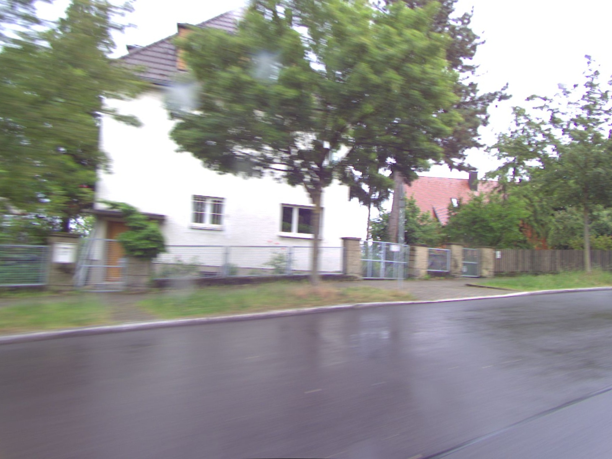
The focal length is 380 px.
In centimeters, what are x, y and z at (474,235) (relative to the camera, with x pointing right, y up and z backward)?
(832, -30, -1900)

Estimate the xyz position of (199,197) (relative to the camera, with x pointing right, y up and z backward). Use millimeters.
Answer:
(-4087, 1177, -14344)

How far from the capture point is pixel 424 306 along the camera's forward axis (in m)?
8.72

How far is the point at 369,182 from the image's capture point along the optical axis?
1172 cm

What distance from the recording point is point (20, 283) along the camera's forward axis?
29.0 ft

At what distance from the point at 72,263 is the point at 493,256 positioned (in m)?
16.6

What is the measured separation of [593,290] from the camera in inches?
476

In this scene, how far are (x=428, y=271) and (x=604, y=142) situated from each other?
23.4 feet

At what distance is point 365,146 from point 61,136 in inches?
278

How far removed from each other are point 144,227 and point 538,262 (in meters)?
17.6

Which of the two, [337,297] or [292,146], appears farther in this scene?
[292,146]

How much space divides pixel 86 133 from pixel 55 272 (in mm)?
4299

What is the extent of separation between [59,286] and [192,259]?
5.18m

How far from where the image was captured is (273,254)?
584 inches

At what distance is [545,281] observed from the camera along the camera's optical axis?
1296 cm

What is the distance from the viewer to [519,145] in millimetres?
15640

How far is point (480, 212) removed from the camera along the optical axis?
17096mm

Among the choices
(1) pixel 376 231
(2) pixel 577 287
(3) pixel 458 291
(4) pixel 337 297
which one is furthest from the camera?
(1) pixel 376 231

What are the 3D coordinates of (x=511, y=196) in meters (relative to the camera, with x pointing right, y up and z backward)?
(9.58, 1.48, -17.99)

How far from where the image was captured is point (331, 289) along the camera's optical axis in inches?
360

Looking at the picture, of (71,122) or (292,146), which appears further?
(292,146)

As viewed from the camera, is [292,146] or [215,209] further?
[215,209]

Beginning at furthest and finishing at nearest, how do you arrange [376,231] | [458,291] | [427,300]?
[376,231]
[458,291]
[427,300]
